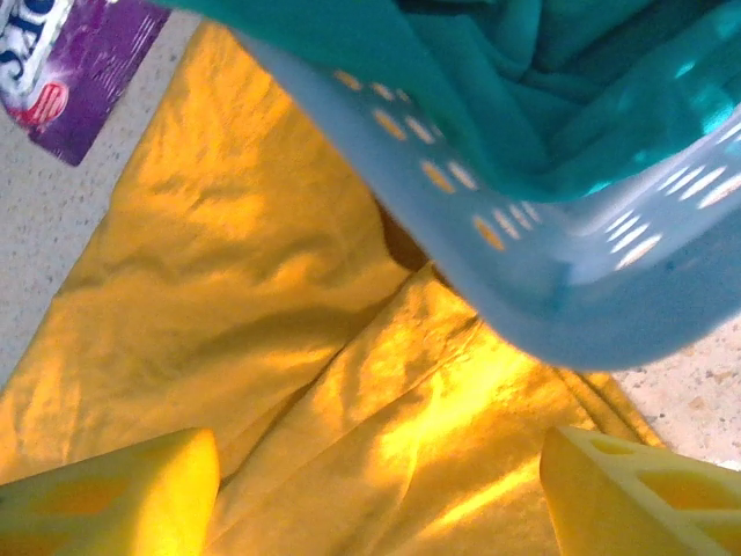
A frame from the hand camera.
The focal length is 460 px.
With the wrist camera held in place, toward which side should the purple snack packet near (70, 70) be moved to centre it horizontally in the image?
right
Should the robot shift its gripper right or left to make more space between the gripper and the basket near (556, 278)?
left
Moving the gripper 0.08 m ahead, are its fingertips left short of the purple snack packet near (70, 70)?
yes
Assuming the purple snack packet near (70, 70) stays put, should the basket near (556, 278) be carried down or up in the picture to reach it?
up
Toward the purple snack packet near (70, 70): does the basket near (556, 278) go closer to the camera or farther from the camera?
farther
